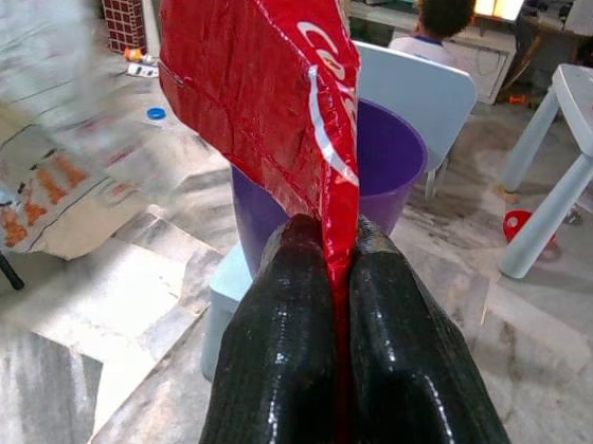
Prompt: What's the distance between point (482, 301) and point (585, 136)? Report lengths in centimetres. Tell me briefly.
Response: As the crow flies, point (482, 301) to point (585, 136) is 47 centimetres.

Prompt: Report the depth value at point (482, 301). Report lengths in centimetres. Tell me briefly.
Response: The z-distance from the camera to point (482, 301) is 114 centimetres.

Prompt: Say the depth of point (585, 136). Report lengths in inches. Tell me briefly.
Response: In camera coordinates, point (585, 136) has a depth of 38 inches.

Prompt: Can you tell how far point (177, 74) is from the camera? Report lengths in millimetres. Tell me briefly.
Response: Seen from the camera, point (177, 74) lies at a depth of 154 millimetres.

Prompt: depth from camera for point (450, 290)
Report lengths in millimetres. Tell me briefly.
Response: Point (450, 290) sits 1159 millimetres from the camera.

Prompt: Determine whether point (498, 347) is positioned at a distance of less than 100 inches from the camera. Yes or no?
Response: yes

